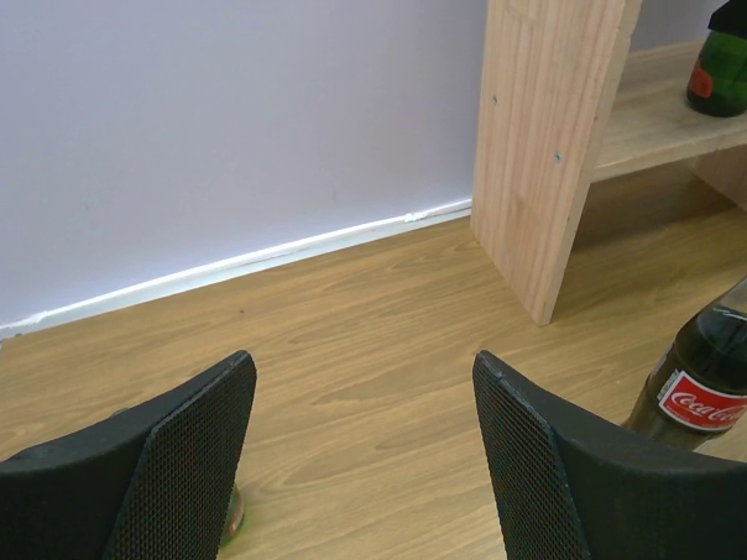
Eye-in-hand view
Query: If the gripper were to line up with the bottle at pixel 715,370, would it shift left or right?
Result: right
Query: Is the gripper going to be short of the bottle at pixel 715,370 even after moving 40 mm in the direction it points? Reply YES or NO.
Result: YES
